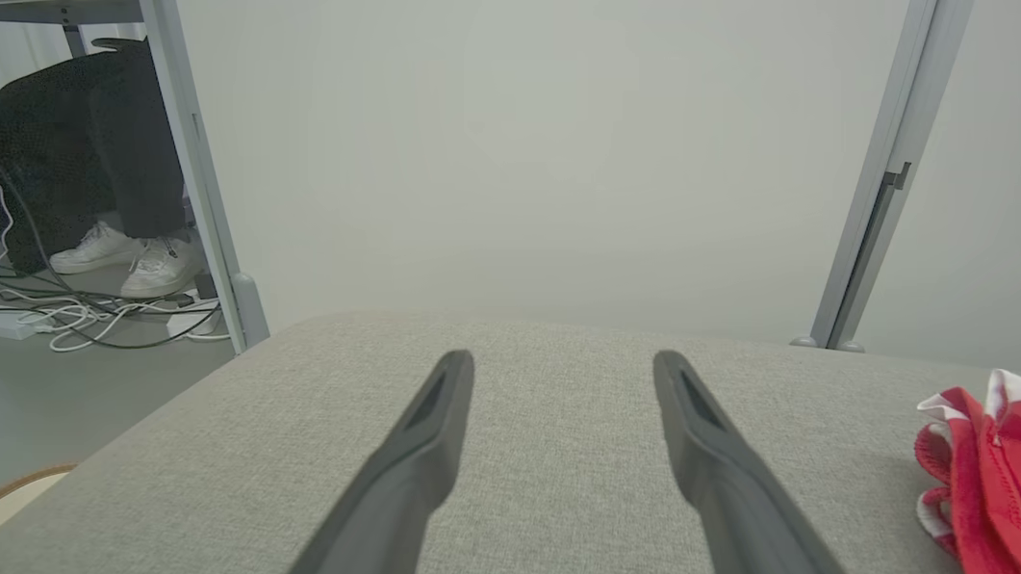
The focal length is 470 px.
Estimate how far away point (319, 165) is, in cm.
72.8
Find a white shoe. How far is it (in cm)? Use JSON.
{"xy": [105, 247], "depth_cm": 142.7}
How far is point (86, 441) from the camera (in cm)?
84.2
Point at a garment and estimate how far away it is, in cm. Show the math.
Location: (84, 113)
Edges: (68, 59), (107, 211)
Span in pixels = √((107 − 68)² + (211 − 59)²) = 157 px
Physical span ≈ 40.9 cm
Depth = focal length × physical span ÷ span in pixels = 470 × 40.9 ÷ 157 = 122.4 cm
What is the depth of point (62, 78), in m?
1.159
